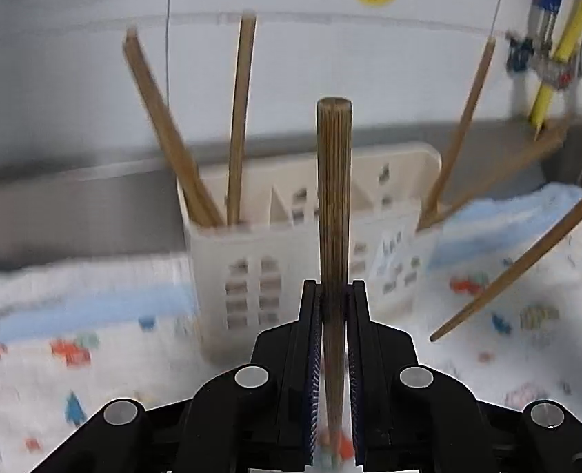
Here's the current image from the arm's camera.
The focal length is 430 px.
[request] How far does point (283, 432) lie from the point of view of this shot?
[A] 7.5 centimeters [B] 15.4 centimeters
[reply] [A] 7.5 centimeters
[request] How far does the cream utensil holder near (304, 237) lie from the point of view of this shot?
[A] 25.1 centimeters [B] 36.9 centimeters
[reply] [A] 25.1 centimeters
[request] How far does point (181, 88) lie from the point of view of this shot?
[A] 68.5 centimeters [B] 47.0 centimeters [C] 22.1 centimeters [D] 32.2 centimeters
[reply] [D] 32.2 centimeters
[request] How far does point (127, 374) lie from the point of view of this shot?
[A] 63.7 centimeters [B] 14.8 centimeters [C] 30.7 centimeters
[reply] [C] 30.7 centimeters
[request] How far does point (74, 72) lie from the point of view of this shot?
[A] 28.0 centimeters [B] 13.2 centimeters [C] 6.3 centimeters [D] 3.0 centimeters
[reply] [A] 28.0 centimeters
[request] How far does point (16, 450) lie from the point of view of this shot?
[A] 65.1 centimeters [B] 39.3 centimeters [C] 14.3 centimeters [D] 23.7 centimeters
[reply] [D] 23.7 centimeters
